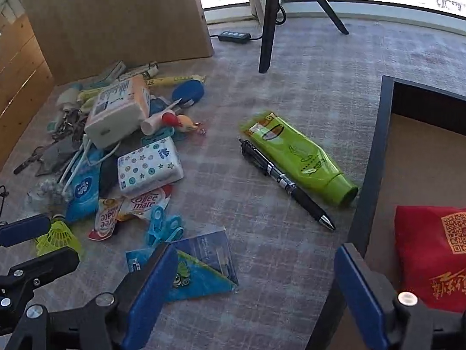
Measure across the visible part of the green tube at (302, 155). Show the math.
True size ≈ 4.5 cm
Edge pixels: (287, 175), (313, 141)
Size in the image = √((313 - 287)² + (175 - 141)²) = 43 px
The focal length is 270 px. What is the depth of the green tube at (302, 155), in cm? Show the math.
Depth = focal length × true size / size in the image = 270 × 4.5 / 43 = 28.3 cm
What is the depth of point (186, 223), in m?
0.268
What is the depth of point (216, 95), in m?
0.366
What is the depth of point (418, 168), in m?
0.236
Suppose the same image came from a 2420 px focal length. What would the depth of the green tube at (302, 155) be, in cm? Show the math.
Depth = focal length × true size / size in the image = 2420 × 4.5 / 43 = 253.3 cm
